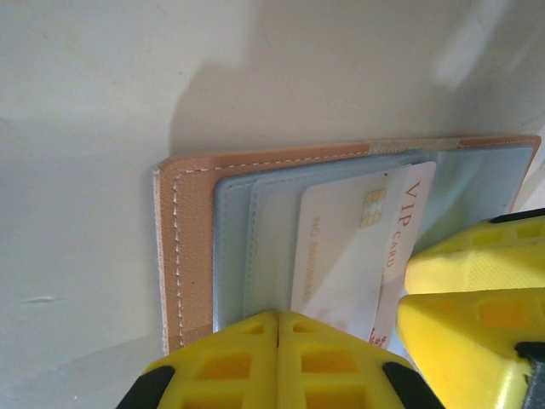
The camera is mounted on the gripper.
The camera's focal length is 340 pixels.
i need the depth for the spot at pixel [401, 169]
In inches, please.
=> 3.9
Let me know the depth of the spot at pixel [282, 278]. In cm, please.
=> 8.8
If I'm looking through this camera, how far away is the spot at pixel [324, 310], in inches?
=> 4.1
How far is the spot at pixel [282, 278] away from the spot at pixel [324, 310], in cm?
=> 2.4
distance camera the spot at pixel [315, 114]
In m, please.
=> 0.081
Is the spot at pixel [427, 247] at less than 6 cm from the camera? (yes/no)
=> No
